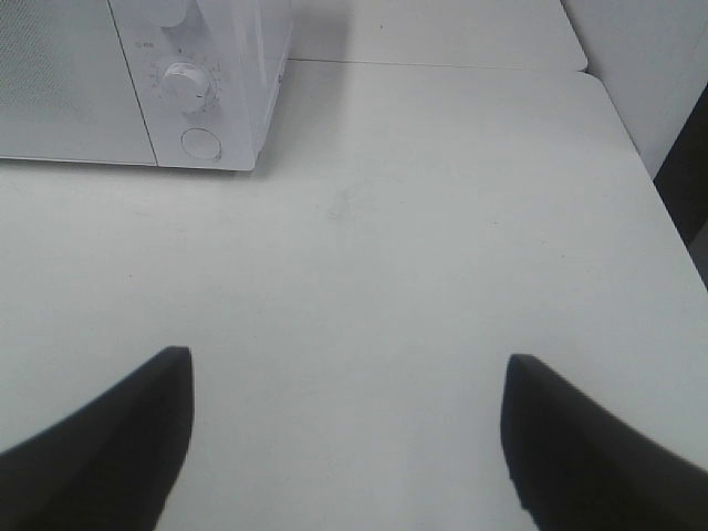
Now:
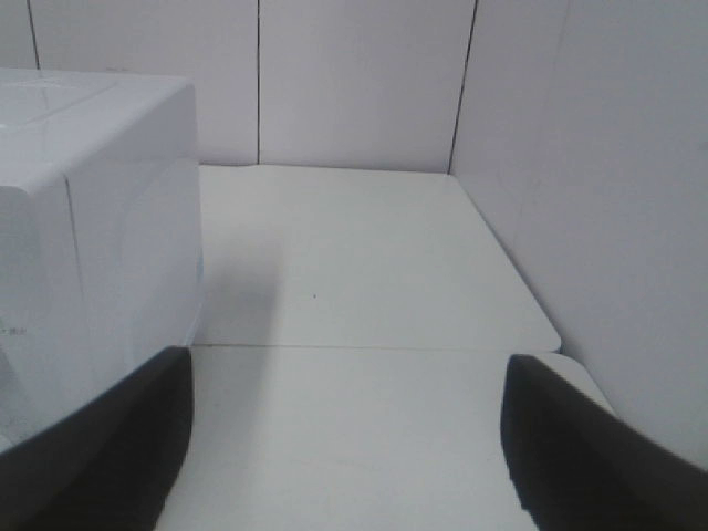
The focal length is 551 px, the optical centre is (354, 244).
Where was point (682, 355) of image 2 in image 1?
[668, 53]
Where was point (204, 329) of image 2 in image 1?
[293, 48]
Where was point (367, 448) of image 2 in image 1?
[420, 128]
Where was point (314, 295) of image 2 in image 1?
[381, 25]
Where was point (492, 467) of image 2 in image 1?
[510, 141]
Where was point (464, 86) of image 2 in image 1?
out of view
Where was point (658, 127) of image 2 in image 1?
out of view
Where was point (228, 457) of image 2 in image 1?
[322, 129]
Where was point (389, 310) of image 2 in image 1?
[444, 37]
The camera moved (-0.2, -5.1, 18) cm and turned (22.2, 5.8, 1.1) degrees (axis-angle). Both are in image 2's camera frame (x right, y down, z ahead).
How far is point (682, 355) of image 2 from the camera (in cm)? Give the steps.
Match in image 1: (668, 53)
Lens distortion: small
Without the rotation = (668, 53) rotated by (-22.2, -5.8, -1.1) degrees = (582, 273)
Disparity in x = 582 − 682 = -100 px
Pixels from centre = 582 − 354 = 228 px
Depth = (focal length × move right − pixels from centre × move ahead) ÷ disparity = (551 × (-0.2) − 228 × 18) ÷ (-100) = (-110.2 − 4104) ÷ (-100) = -4214.2 ÷ (-100) = 42.1 cm
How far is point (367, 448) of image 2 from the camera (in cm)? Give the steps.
Match in image 1: (420, 128)
Lens distortion: small
Without the rotation = (420, 128) rotated by (-22.2, -5.8, -1.1) degrees = (363, 344)
Disparity in y = 344 − 448 = -104 px
Pixels from centre = 344 − 244 = 100 px
Depth = (focal length × move down − pixels from centre × move ahead) ÷ disparity = (551 × (-5.1) − 100 × 18) ÷ (-104) = (-2810.1 − 1800) ÷ (-104) = -4610.1 ÷ (-104) = 44.3 cm
